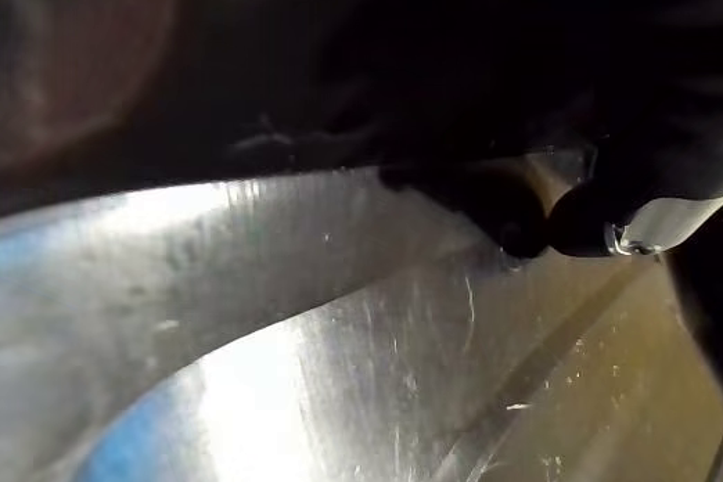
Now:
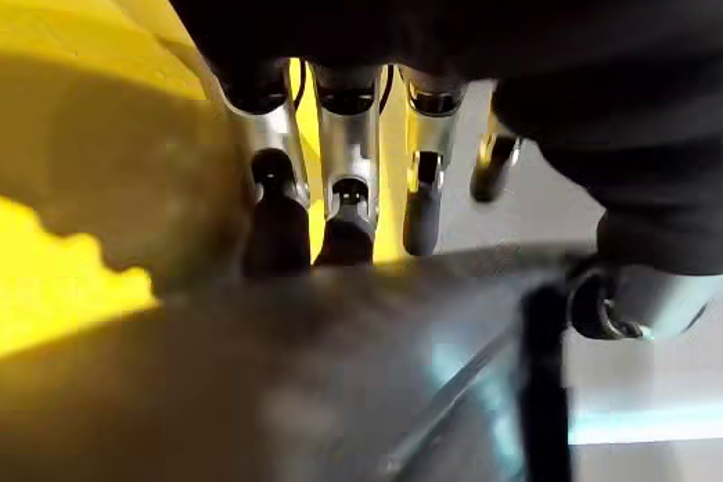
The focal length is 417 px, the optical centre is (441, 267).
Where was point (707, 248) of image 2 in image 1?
on the gripper
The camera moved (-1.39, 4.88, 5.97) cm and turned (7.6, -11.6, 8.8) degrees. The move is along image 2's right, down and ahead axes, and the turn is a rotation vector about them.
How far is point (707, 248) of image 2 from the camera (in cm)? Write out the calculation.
Match in image 1: it moves with the camera, so can't triangulate
Depth ≈ 10.1 cm
